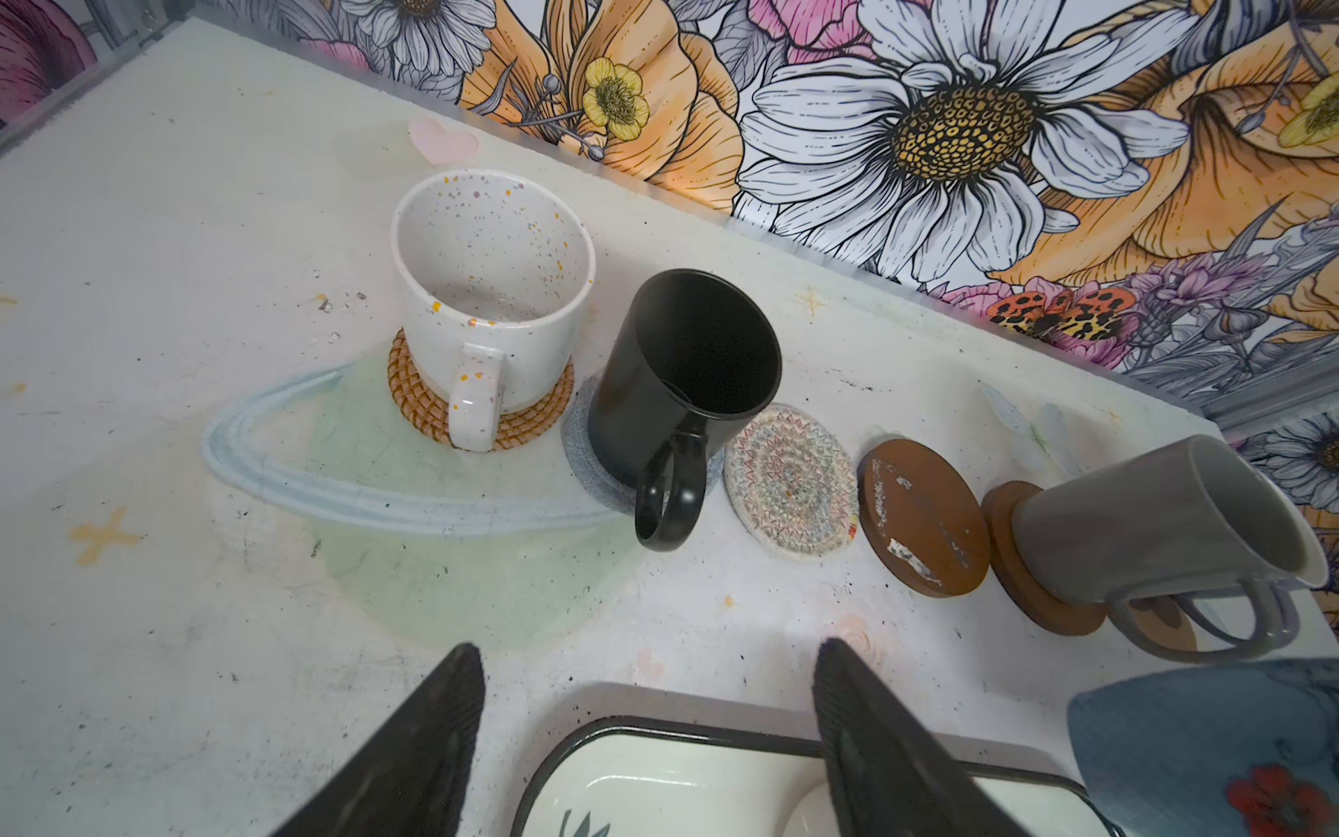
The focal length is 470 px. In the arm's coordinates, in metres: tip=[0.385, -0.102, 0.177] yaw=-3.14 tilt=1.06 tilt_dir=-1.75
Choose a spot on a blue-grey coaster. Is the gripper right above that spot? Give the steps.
Blue-grey coaster: at (597, 480)
Where the gripper would land: (539, 702)
Error right in the image ≈ 0.020 m
Error up in the image ≈ 0.106 m
Image right, in the arm's axes = (cos(yaw), sin(yaw)) = (cos(-3.14), sin(-3.14)) = (-1.000, -0.002)
Image up, in the arm's axes = (-sin(yaw), cos(yaw)) = (0.002, -1.000)
Move = error right × image right + error up × image up = 0.020 × (-1.000, -0.002) + 0.106 × (0.002, -1.000) = (-0.020, -0.106) m
New position = tip + move = (0.385, -0.102) + (-0.020, -0.106) = (0.365, -0.208) m
Distance to move = √((-0.020)² + (-0.106)²) = 0.108 m
Lined up (within 0.02 m)? 0.108 ≥ 0.02, so no
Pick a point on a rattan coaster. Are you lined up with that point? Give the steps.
Rattan coaster: at (523, 425)
Where the gripper would land: (539, 702)
Error right in the image ≈ -0.027 m
Error up in the image ≈ 0.131 m
Image right, in the arm's axes = (cos(yaw), sin(yaw)) = (cos(-3.14), sin(-3.14)) = (-1.000, -0.002)
Image up, in the arm's axes = (-sin(yaw), cos(yaw)) = (0.002, -1.000)
Move = error right × image right + error up × image up = -0.027 × (-1.000, -0.002) + 0.131 × (0.002, -1.000) = (0.027, -0.131) m
New position = tip + move = (0.385, -0.102) + (0.027, -0.131) = (0.412, -0.233) m
Distance to move = √(0.027² + (-0.131)²) = 0.134 m
Lined up (within 0.02 m)? 0.134 ≥ 0.02, so no
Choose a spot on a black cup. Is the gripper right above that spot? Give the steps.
Black cup: at (676, 399)
Where the gripper would land: (539, 702)
Error right in the image ≈ 0.032 m
Error up in the image ≈ 0.103 m
Image right, in the arm's axes = (cos(yaw), sin(yaw)) = (cos(-3.14), sin(-3.14)) = (-1.000, -0.002)
Image up, in the arm's axes = (-sin(yaw), cos(yaw)) = (0.002, -1.000)
Move = error right × image right + error up × image up = 0.032 × (-1.000, -0.002) + 0.103 × (0.002, -1.000) = (-0.032, -0.103) m
New position = tip + move = (0.385, -0.102) + (-0.032, -0.103) = (0.353, -0.205) m
Distance to move = √((-0.032)² + (-0.103)²) = 0.108 m
Lined up (within 0.02 m)? 0.108 ≥ 0.02, so no
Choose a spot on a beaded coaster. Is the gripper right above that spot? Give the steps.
Beaded coaster: at (788, 463)
Where the gripper would land: (539, 702)
Error right in the image ≈ 0.154 m
Error up in the image ≈ 0.135 m
Image right, in the arm's axes = (cos(yaw), sin(yaw)) = (cos(-3.14), sin(-3.14)) = (-1.000, -0.002)
Image up, in the arm's axes = (-sin(yaw), cos(yaw)) = (0.002, -1.000)
Move = error right × image right + error up × image up = 0.154 × (-1.000, -0.002) + 0.135 × (0.002, -1.000) = (-0.154, -0.135) m
New position = tip + move = (0.385, -0.102) + (-0.154, -0.135) = (0.231, -0.237) m
Distance to move = √((-0.154)² + (-0.135)²) = 0.205 m
Lined up (within 0.02 m)? 0.205 ≥ 0.02, so no
